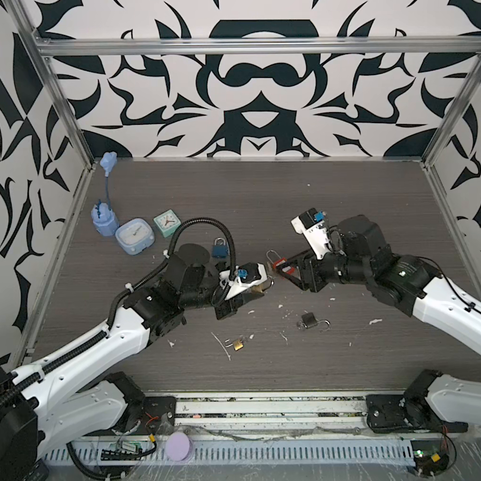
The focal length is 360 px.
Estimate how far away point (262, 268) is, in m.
0.667
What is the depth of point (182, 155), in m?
1.275
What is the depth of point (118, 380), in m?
0.668
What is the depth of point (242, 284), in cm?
64.3
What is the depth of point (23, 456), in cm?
42.2
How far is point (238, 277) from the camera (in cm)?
64.1
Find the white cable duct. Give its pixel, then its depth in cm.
(58, 453), 71.2 cm
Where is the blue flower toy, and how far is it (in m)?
(105, 222), 0.999 m
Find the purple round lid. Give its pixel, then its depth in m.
(177, 443), 0.645 m
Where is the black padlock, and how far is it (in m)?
(309, 320), 0.885 m
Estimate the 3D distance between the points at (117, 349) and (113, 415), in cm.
18.9
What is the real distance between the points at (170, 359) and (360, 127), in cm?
90.8
